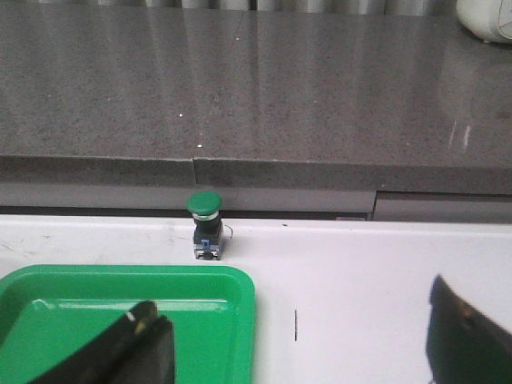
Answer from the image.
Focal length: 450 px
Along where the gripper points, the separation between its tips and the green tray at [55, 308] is 30.1 centimetres.
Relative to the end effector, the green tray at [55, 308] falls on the left.
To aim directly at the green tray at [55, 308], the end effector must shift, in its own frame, down.
